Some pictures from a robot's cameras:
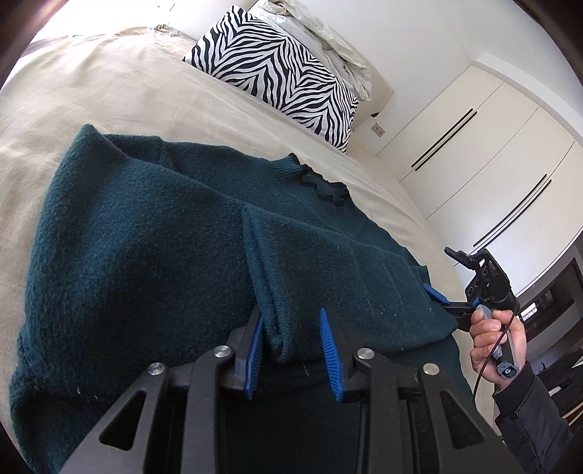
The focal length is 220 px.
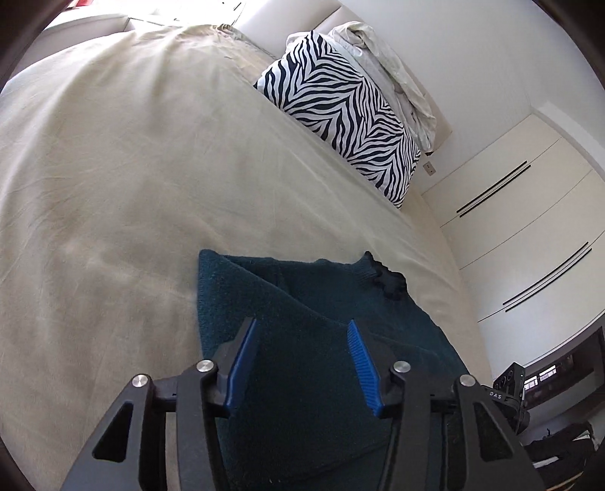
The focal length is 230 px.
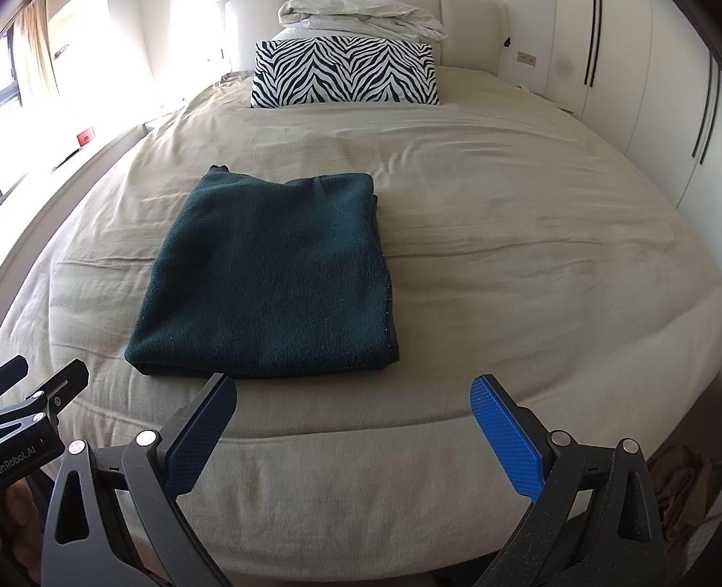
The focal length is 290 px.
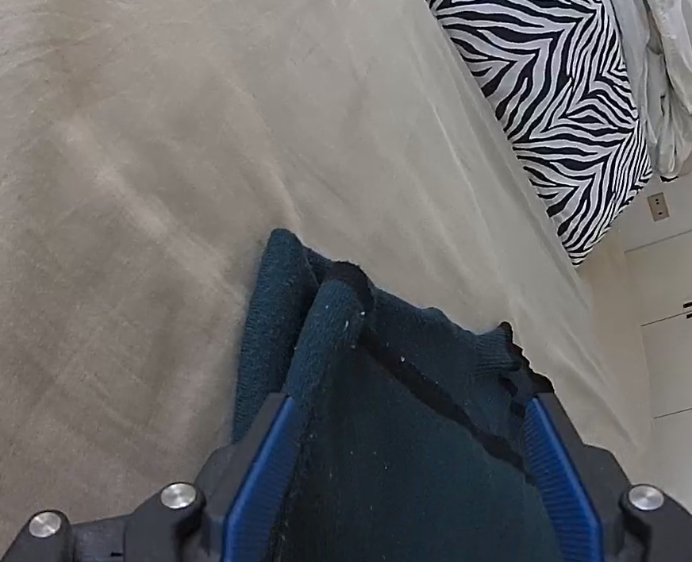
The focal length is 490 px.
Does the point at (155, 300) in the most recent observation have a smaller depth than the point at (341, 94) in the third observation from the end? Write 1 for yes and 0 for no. 1
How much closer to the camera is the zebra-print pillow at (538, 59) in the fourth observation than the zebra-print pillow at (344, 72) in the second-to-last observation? 17.1 centimetres
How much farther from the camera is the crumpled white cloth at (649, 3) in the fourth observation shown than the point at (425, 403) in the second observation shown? 57.5 centimetres
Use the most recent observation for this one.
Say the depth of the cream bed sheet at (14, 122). Around 11.4 centimetres
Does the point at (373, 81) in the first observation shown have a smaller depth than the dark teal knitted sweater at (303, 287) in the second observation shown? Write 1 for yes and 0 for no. 0
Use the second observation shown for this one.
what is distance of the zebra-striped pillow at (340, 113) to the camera Around 51.2 centimetres
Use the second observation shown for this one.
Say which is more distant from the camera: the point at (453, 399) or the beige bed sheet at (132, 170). The beige bed sheet at (132, 170)
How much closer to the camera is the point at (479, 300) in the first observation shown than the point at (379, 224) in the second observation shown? 18.5 centimetres
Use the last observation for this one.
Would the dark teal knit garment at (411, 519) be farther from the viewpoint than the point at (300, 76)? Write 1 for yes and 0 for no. 0
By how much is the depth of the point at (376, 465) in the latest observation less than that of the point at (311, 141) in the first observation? 25.0 centimetres
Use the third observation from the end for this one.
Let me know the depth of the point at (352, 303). Around 24.0 centimetres
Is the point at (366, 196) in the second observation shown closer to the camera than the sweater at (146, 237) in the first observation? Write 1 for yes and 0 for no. 0
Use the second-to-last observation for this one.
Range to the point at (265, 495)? Around 17.1 centimetres
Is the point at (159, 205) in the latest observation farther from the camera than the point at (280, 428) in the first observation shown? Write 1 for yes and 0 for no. 1
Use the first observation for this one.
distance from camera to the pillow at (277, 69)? Around 46.3 centimetres
